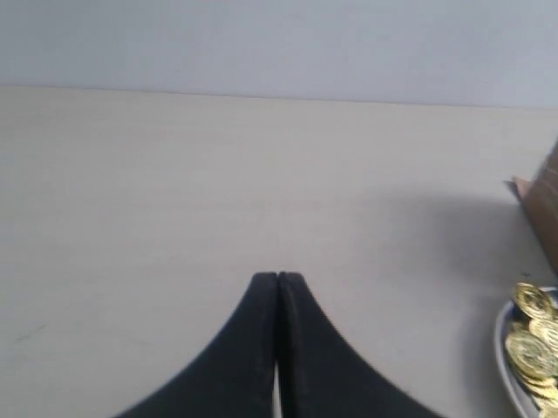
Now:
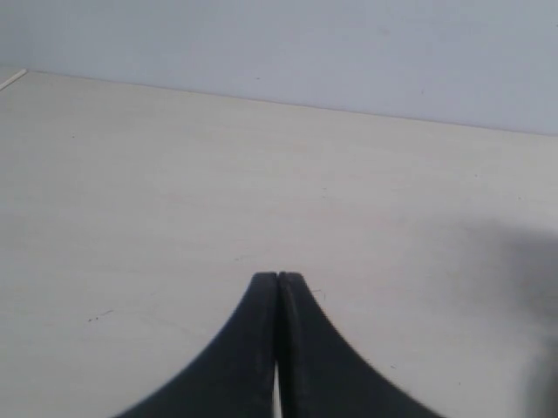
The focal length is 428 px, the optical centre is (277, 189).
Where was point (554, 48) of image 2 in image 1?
[462, 24]
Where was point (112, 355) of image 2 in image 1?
[40, 375]
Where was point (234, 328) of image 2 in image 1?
on the gripper
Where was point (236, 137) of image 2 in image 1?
[163, 134]
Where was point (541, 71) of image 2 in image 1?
[452, 47]
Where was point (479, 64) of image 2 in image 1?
[395, 44]
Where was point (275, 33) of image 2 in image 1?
[193, 24]
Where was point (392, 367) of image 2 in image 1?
hidden
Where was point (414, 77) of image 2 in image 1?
[336, 60]
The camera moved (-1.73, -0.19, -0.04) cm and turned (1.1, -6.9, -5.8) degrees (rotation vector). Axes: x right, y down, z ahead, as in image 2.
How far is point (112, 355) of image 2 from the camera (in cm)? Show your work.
Same point in image 1: (40, 375)
Lens distortion: small
Corrected for the turn = (40, 375) rotated by (-1.1, 6.9, 5.8) degrees = (85, 352)
Disparity in x = 85 − 112 = -27 px
Pixels from centre = 85 − 277 = -192 px
Depth = (focal length × move right − pixels from centre × move ahead) / disparity = (428 × (-1.73) − (-192) × (-0.04)) / (-27) = (-740.44 − 7.68) / (-27) = -748.12 / (-27) = 27.7 cm
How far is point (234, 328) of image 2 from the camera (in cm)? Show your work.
Same point in image 1: it moves with the camera, so can't triangulate
Depth ≈ 8.5 cm
